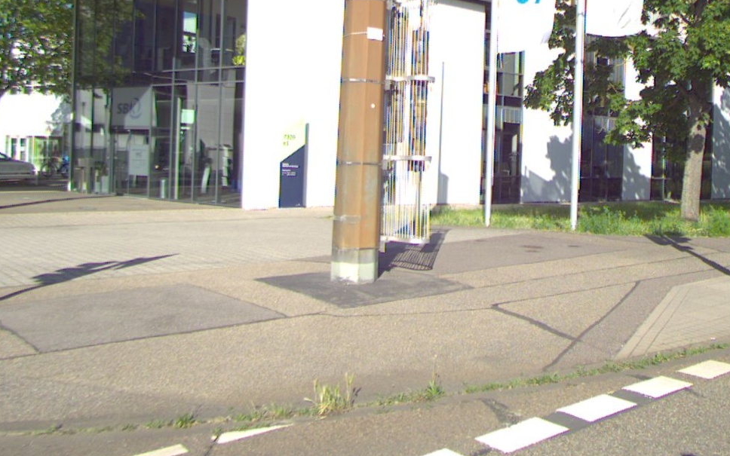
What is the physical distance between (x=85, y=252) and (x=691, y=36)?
11.8m

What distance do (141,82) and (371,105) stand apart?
65.5ft

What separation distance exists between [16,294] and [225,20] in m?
21.2

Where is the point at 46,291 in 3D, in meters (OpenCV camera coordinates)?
(-3.26, 0.61, 8.07)

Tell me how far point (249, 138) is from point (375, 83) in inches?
607

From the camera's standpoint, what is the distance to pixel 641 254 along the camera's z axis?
34.5 feet

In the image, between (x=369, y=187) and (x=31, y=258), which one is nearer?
(x=369, y=187)

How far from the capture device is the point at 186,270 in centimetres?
951

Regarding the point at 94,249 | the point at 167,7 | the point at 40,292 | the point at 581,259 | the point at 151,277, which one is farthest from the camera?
the point at 167,7

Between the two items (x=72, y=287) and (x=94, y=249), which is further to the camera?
(x=94, y=249)

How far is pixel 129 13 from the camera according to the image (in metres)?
34.0

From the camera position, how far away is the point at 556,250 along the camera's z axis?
1069 cm

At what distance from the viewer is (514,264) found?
957 centimetres

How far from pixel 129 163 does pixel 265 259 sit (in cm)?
1804

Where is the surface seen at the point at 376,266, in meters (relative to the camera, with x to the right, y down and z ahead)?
(0.17, 0.45, 9.56)

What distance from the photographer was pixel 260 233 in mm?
14405

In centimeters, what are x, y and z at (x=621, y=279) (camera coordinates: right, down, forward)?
(301, 58, 867)

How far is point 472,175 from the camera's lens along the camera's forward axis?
28868mm

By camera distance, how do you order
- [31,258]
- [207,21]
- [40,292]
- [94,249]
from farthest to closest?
[207,21]
[94,249]
[31,258]
[40,292]

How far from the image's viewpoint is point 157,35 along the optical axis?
31.6 meters

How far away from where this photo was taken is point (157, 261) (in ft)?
34.2

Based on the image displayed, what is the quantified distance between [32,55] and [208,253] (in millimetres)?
28560

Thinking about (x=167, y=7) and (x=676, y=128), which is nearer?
(x=676, y=128)
